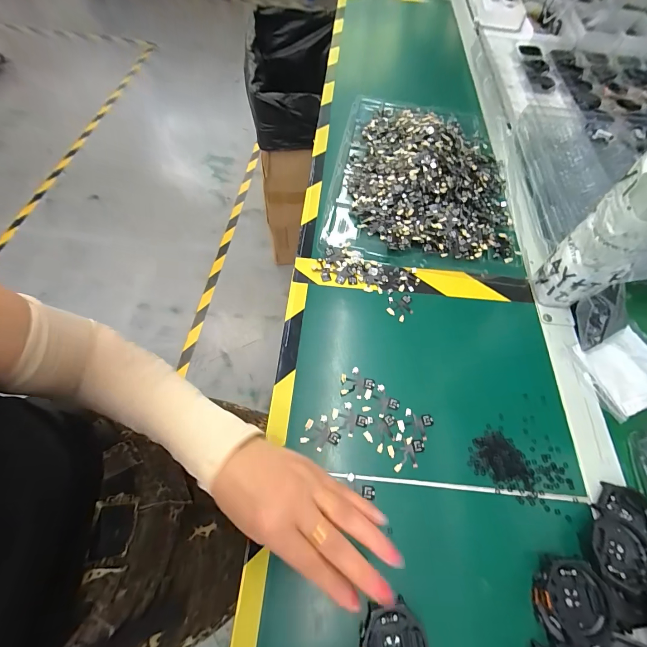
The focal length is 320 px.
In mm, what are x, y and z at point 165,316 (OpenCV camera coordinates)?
(-615, -26, 1257)

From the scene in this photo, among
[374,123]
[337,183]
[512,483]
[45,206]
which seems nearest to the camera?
[512,483]

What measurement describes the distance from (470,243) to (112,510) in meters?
0.520

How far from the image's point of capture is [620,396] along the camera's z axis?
0.348 metres

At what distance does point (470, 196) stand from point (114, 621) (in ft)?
2.133

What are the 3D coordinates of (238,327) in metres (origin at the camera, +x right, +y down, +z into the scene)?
(-0.333, 0.015, 1.262)

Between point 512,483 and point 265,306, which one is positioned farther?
point 265,306

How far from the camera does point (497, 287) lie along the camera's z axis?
0.411 metres

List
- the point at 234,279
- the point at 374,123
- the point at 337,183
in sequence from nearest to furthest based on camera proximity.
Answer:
the point at 337,183 < the point at 374,123 < the point at 234,279

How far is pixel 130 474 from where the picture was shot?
363 mm

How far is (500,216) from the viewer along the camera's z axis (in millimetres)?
467

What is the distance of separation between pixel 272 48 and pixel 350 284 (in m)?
1.285

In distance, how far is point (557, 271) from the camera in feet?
1.194

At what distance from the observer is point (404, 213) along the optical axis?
0.451 meters

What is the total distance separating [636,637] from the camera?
24.6 centimetres

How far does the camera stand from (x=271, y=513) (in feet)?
0.694

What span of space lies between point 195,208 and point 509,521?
1.727 meters

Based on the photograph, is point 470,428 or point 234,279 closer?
point 470,428

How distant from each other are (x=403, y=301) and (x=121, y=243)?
1538mm

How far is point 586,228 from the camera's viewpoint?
1.080ft

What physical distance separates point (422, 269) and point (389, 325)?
0.314 ft

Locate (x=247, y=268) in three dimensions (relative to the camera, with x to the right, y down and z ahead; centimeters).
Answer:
(-32.9, -23.6, 139.6)

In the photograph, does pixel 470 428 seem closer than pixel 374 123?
Yes
